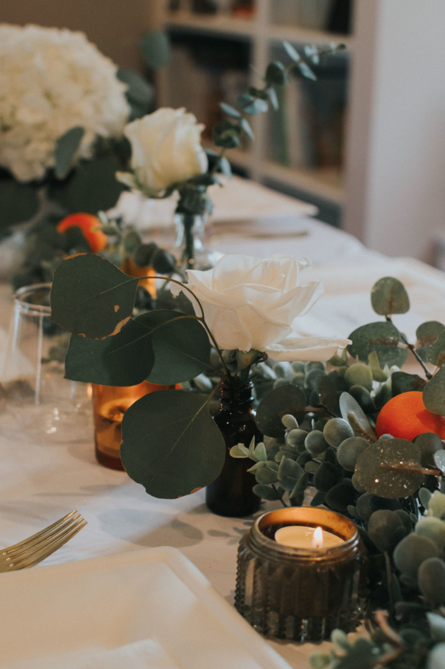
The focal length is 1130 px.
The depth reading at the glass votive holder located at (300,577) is 58.2 cm.
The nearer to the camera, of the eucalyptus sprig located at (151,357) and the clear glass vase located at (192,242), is the eucalyptus sprig.
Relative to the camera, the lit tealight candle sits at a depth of 60.8 cm.
